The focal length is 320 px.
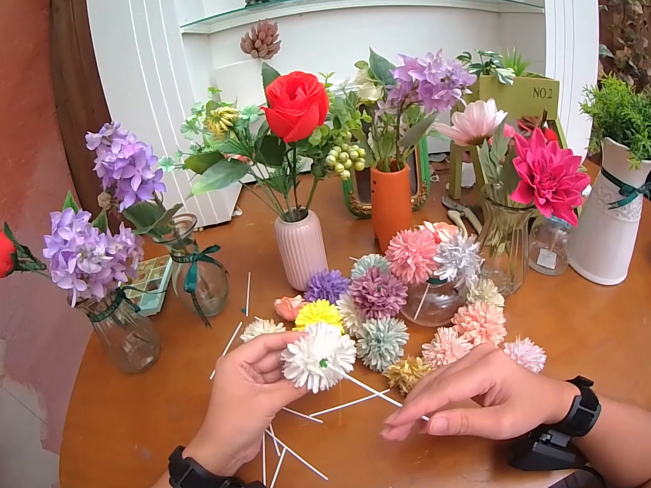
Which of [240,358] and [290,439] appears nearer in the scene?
[240,358]

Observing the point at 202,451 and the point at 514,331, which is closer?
the point at 202,451

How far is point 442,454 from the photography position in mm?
243

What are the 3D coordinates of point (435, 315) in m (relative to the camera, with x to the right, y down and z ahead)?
(0.136, 0.089, 0.368)

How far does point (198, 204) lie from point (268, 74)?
41.2 cm

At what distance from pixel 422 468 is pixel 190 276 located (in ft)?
1.12

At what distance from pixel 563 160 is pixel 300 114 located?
269 mm

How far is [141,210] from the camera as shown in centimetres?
34.6

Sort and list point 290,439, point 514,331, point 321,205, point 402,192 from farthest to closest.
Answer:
point 321,205 → point 402,192 → point 514,331 → point 290,439

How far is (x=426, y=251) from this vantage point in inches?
13.27

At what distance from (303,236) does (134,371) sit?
0.32m

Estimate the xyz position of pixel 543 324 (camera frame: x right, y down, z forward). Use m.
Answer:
(0.288, 0.109, 0.339)

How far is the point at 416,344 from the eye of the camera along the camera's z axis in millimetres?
360

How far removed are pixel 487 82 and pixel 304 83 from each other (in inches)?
14.03

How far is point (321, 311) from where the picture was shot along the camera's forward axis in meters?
0.37

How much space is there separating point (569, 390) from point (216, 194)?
636mm

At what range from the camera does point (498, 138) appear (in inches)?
12.89

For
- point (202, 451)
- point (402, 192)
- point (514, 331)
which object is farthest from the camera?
point (402, 192)

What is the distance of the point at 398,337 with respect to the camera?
0.33 meters

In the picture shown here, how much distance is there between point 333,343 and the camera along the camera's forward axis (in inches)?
10.48

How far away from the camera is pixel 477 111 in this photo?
30.9 centimetres

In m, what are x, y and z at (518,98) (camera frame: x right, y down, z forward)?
(0.330, -0.251, 0.429)
